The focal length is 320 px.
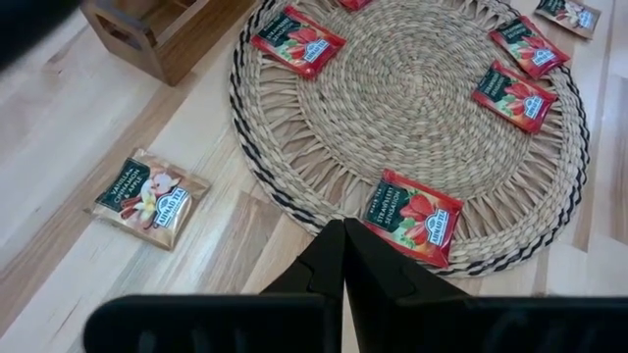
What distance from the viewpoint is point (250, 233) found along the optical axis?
26.2cm

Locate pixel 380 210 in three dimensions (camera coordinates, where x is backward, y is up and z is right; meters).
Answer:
(-0.264, -0.025, 0.053)

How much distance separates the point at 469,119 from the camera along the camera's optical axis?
318 millimetres

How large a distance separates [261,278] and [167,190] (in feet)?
0.35

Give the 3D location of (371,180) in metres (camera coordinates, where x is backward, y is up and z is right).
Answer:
(-0.286, 0.000, 0.050)

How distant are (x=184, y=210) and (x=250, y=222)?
0.179ft

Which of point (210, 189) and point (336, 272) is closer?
point (336, 272)

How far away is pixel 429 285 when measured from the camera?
0.204 ft

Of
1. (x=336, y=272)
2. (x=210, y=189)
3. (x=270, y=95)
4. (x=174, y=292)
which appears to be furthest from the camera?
(x=270, y=95)

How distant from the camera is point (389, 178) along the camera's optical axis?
27.4 centimetres

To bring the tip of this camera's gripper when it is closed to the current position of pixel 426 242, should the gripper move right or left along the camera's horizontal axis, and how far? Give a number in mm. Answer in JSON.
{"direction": "right", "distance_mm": 79}

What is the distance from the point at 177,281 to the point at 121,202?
0.08 metres

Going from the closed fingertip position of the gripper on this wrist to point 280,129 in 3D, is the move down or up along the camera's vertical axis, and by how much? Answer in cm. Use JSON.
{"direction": "up", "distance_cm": 6.6}

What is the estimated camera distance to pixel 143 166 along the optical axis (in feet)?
0.88

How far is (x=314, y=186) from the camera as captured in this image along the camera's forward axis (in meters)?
0.28

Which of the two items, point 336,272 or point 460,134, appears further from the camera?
point 460,134

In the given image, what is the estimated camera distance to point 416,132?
30.7cm

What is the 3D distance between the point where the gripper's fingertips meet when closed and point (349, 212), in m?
0.17

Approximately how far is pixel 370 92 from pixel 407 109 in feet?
0.13

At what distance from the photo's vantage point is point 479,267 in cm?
26.9

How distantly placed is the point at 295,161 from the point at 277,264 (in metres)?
0.09

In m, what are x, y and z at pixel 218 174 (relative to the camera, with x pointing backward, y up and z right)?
(-0.276, 0.006, -0.085)

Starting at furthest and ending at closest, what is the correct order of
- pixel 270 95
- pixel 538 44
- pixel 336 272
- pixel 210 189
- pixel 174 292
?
pixel 538 44, pixel 270 95, pixel 210 189, pixel 174 292, pixel 336 272

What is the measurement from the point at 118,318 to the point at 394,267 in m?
0.05

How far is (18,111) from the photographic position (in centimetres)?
27.8

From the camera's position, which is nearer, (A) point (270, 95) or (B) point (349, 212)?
(B) point (349, 212)

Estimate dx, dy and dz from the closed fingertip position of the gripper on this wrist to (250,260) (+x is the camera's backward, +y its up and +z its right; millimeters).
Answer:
(-146, -45, -63)
